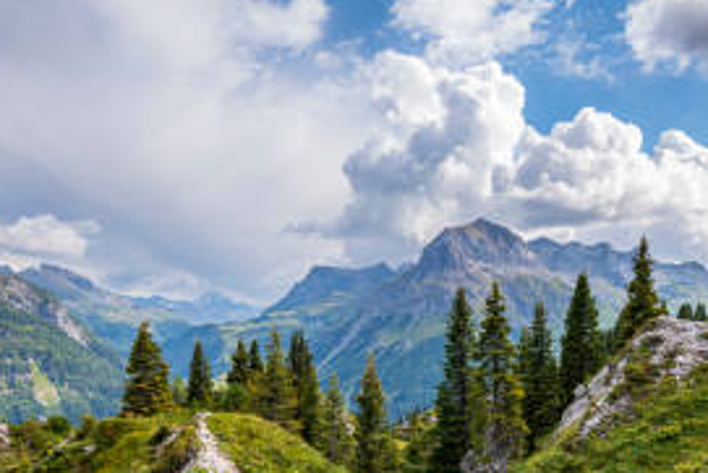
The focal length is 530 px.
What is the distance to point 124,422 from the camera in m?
35.8

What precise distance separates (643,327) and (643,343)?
295 cm

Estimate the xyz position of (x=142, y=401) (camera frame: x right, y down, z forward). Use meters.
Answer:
(-18.95, 15.74, 47.11)

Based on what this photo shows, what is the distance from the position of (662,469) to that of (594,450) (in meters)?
5.20

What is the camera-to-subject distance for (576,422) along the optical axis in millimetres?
39054

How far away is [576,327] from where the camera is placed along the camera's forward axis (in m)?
53.4

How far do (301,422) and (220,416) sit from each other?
74.7 feet

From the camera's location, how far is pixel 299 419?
54690 mm

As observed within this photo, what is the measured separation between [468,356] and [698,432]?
24.2m

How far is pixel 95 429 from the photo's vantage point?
112 feet

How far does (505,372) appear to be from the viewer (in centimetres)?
4807

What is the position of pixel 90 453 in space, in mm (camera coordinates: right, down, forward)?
(-16537, 14222, 32352)

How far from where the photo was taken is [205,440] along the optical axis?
27611 mm

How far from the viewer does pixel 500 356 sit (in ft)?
159

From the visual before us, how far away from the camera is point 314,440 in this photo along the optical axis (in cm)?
5281

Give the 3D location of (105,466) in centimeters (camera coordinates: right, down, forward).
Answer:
(-1470, 1419, 3033)

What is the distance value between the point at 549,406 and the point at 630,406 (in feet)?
55.7

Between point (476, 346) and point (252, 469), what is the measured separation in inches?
1176
